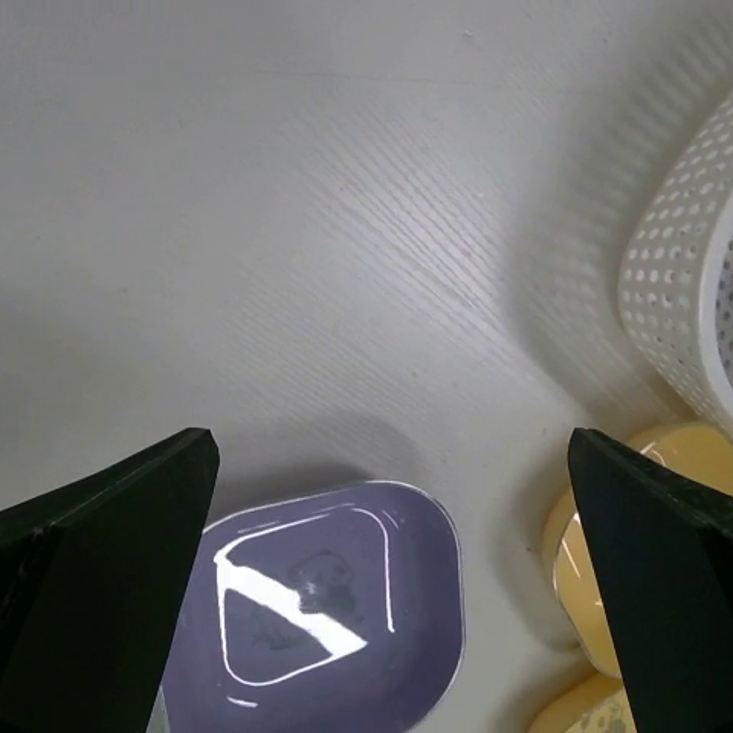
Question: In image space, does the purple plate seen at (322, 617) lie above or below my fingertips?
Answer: Below

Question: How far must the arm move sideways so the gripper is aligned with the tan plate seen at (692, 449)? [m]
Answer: Right: 0.171 m

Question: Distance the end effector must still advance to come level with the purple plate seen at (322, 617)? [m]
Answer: 0.016 m

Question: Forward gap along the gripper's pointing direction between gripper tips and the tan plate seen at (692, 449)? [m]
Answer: 0.105 m

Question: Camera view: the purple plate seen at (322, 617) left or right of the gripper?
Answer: Left

